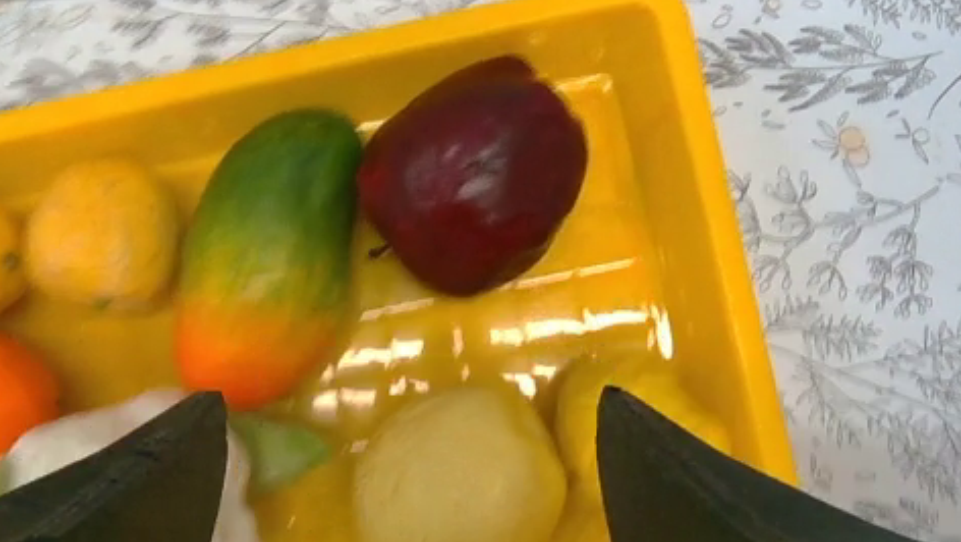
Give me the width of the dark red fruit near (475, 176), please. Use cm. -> 7.8 cm
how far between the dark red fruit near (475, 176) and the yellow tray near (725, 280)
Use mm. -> 94 mm
